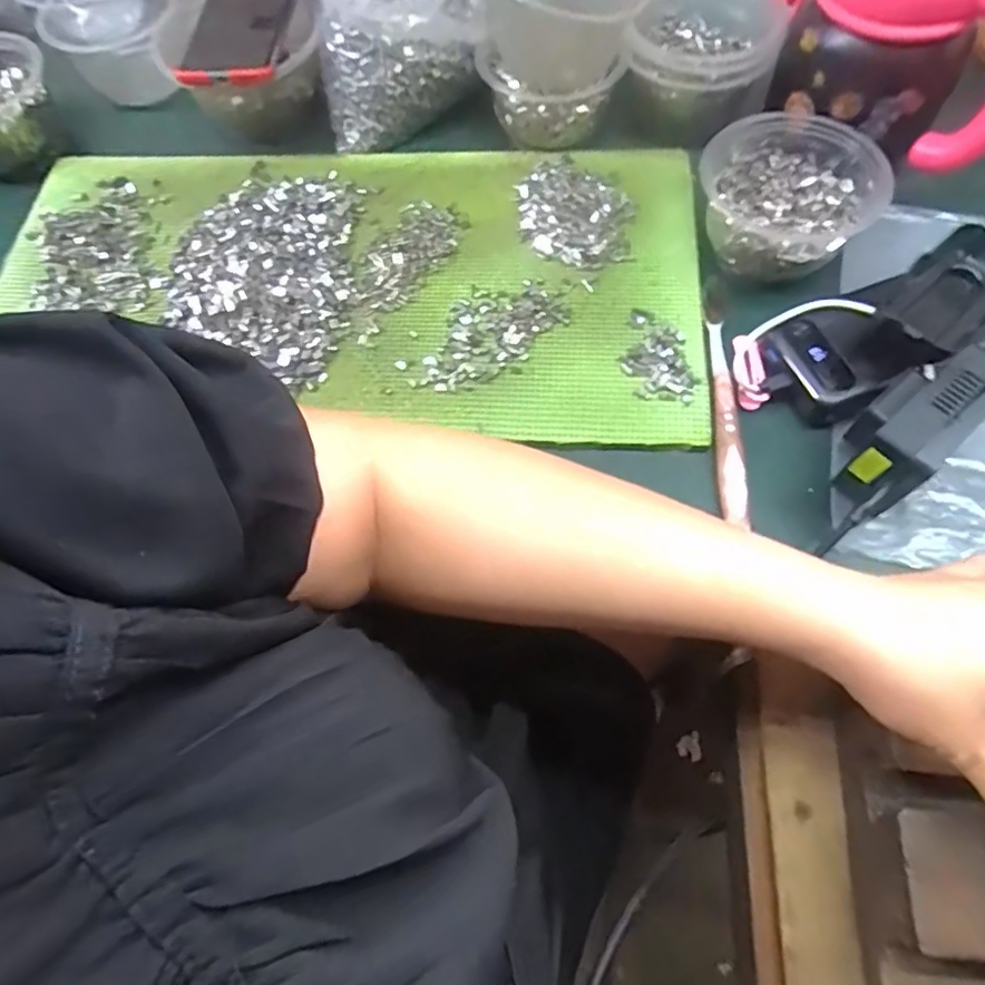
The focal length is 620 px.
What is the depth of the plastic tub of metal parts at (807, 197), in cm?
42.5
